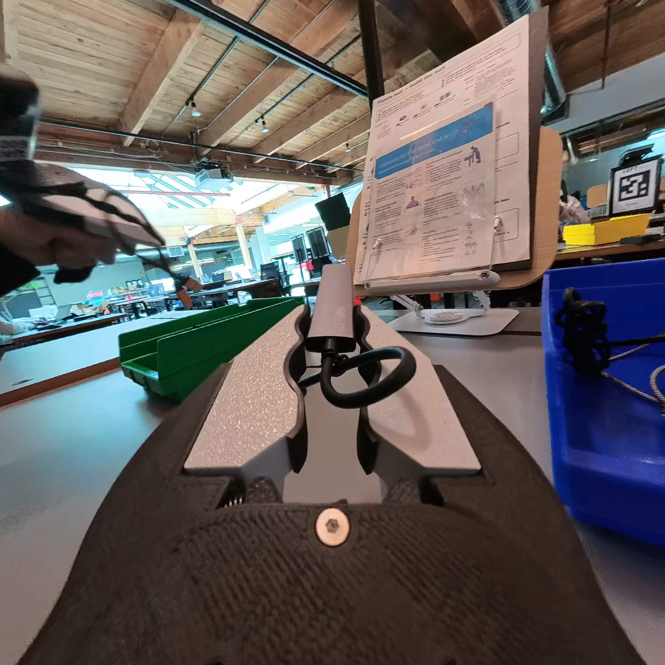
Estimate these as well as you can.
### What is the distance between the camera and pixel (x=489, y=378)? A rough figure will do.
approximately 0.32 meters

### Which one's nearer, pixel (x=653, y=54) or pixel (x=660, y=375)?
pixel (x=660, y=375)

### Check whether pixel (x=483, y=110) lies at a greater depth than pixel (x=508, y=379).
yes

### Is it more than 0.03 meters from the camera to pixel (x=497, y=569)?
yes

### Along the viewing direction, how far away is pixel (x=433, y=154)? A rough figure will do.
approximately 0.49 meters

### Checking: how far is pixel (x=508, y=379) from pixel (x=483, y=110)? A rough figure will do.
approximately 0.43 meters

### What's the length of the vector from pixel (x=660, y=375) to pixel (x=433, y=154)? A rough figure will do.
approximately 0.44 meters

